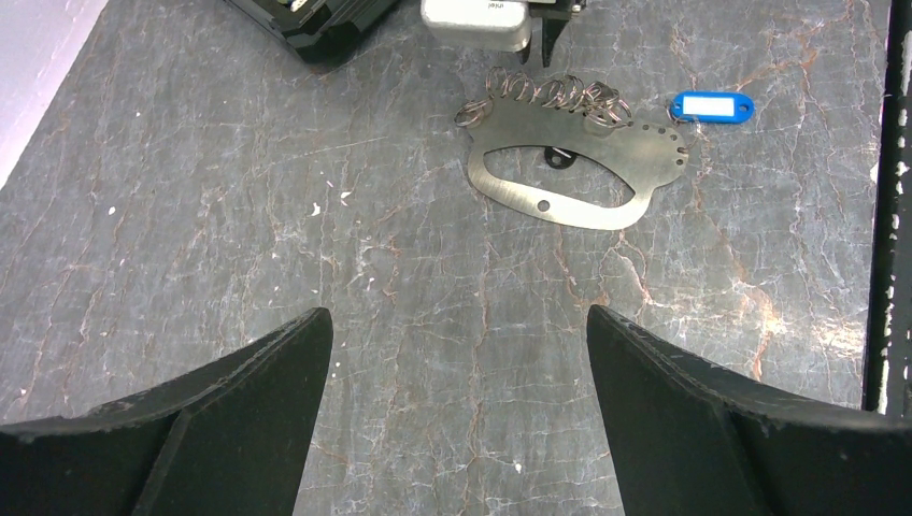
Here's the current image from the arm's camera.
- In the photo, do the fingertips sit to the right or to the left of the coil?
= left
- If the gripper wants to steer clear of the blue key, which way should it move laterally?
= left
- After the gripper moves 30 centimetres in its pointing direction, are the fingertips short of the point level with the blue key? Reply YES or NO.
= NO.
